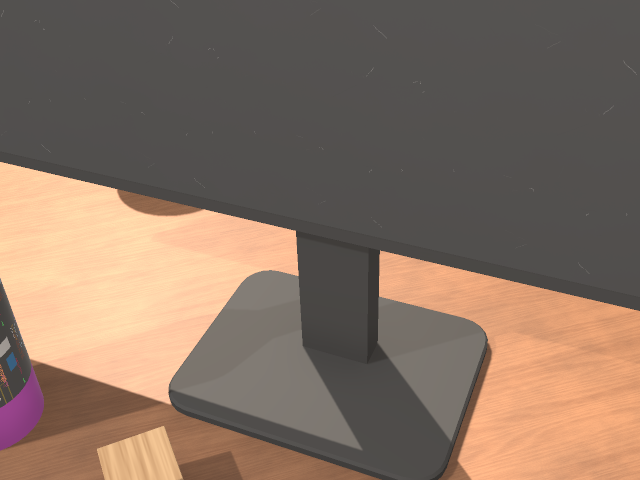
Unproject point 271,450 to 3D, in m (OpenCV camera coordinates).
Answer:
(-0.035, 0.152, 0.580)

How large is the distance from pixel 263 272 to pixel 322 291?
0.428 ft

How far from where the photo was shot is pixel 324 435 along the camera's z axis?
1.894 ft

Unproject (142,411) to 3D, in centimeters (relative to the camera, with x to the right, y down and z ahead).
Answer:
(-13.5, 13.0, 61.2)

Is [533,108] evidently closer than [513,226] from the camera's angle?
Yes

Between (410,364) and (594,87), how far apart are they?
284 millimetres

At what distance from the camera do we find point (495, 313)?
685mm

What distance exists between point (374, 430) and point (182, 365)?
0.162 m

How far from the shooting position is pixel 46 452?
0.585m

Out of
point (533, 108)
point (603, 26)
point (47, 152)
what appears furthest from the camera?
point (47, 152)

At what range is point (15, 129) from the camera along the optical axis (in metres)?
0.612

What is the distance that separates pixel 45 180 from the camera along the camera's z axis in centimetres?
86.5

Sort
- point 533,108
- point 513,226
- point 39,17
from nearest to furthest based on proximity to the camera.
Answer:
point 533,108 → point 513,226 → point 39,17

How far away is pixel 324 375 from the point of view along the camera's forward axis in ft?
2.041

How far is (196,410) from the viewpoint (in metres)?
0.599

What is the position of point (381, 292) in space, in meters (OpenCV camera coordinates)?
(0.054, 0.046, 0.710)

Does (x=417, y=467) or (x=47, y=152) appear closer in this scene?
(x=417, y=467)

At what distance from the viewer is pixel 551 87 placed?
42.6cm

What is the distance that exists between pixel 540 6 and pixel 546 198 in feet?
0.377

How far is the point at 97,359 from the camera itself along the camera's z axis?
0.656 meters

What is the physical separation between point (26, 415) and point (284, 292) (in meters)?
0.229

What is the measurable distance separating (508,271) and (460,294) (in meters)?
0.197

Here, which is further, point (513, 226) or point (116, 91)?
point (116, 91)
